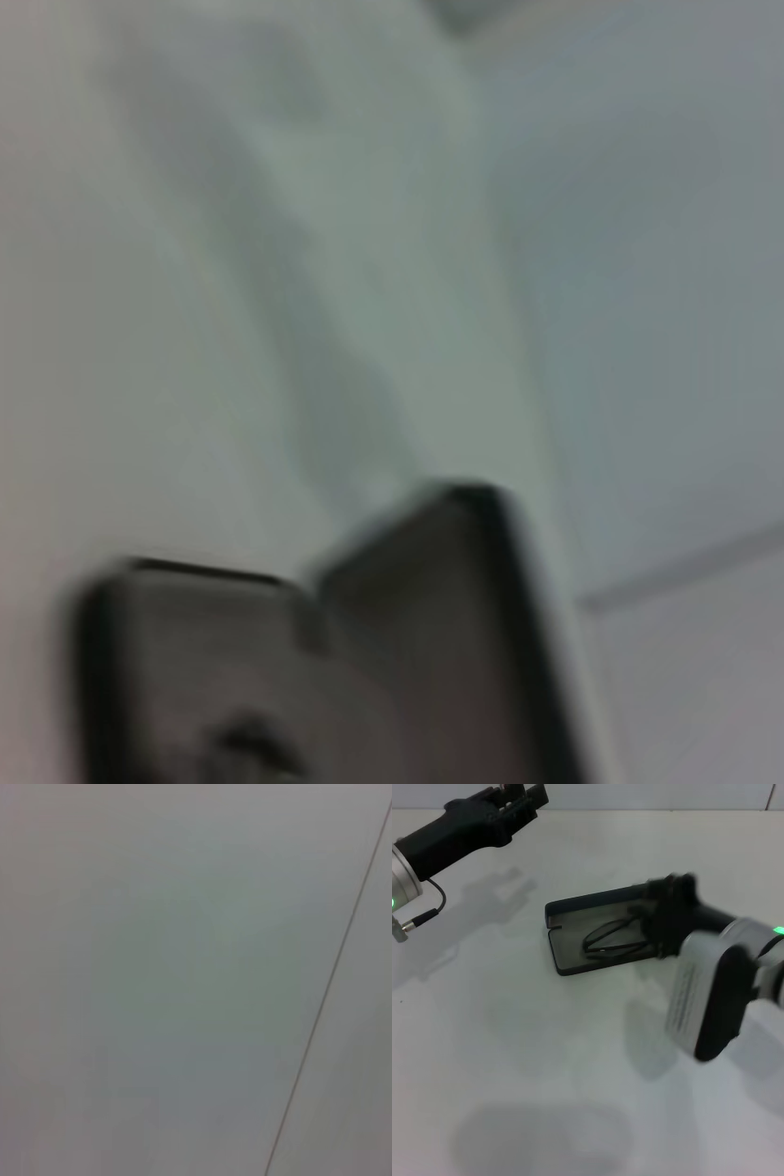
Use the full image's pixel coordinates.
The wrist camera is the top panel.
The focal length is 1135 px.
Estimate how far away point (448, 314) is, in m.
0.453
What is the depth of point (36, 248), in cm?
23.3
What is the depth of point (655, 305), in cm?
52.2
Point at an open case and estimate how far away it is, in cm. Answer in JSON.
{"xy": [356, 672], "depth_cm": 24.8}
